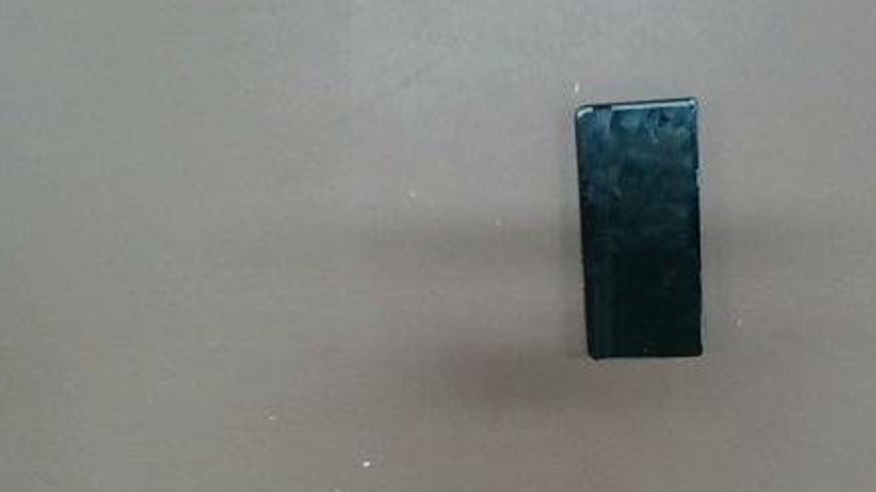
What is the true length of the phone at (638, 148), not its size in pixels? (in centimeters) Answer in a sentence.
Taking its longest dimension, the phone at (638, 148) measures about 15.4 centimeters.
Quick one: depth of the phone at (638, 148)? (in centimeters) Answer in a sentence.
The camera is separated from the phone at (638, 148) by 45.8 centimeters.
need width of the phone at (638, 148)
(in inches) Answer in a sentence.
The phone at (638, 148) is approximately 2.7 inches in width.
